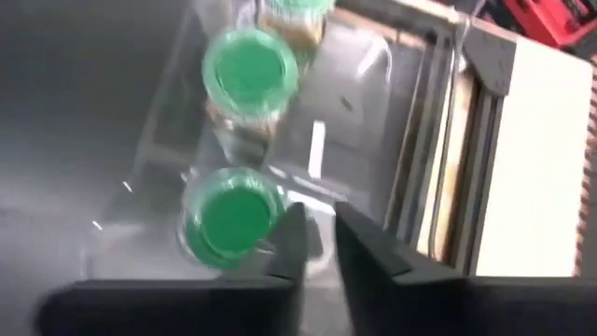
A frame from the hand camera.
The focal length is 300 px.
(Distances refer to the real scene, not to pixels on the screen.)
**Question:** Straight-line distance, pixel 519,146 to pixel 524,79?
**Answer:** 6.8 centimeters.

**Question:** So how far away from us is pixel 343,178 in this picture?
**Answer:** 25.5 centimeters.

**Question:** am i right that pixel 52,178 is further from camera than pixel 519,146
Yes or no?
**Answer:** No.

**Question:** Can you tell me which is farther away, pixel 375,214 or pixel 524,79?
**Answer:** Pixel 524,79.

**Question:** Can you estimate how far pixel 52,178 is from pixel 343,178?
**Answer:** 22.1 centimeters.

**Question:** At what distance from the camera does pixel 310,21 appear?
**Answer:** 16.2 centimeters.

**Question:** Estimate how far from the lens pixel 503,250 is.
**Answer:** 26.7 centimeters.

